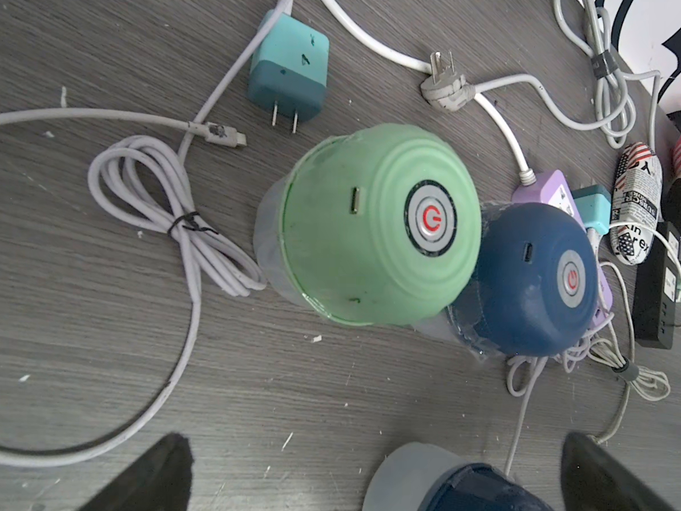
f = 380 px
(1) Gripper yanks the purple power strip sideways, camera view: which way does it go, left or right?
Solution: Left.
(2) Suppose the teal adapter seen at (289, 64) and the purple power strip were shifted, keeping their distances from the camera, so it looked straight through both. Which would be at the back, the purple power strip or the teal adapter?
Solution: The purple power strip.
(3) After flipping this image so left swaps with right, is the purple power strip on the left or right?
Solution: Left.
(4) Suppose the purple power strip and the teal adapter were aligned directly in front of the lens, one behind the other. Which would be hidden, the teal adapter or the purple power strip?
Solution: The purple power strip.
